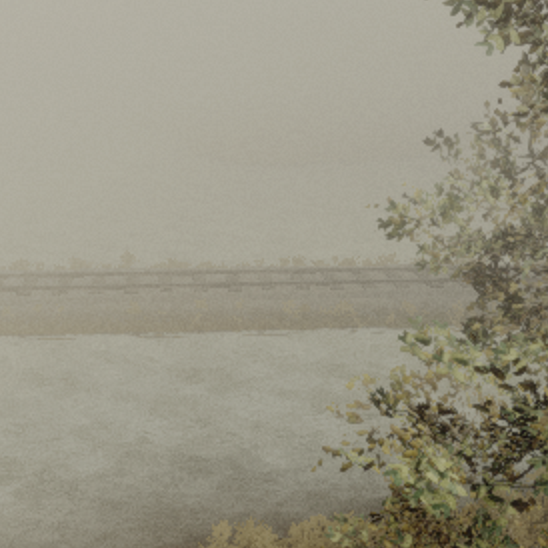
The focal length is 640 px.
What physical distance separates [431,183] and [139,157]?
25.8 m

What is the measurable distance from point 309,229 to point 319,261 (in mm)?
8423

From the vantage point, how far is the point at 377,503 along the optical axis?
15.3 meters

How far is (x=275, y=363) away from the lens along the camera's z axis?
73.5 ft

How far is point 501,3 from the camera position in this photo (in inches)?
237

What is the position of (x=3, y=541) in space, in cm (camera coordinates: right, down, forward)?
(-613, 602, 1333)

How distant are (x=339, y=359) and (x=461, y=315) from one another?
242 inches

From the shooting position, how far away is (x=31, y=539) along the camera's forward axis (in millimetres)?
13432

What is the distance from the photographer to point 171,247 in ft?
114

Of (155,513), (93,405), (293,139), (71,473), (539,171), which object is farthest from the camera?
(293,139)

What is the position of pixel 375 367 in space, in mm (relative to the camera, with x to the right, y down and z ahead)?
(3493, 3361, 22523)

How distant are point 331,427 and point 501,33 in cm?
1381

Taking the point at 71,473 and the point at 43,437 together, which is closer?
the point at 71,473

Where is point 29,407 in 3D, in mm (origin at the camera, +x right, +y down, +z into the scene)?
(-7568, 4113, 18841)

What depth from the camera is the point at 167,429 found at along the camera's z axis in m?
18.0

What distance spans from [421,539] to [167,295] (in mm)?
19614

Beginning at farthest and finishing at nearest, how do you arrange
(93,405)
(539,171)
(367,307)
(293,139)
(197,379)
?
1. (293,139)
2. (367,307)
3. (197,379)
4. (93,405)
5. (539,171)

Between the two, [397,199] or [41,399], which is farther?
[397,199]

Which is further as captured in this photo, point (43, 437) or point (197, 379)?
point (197, 379)
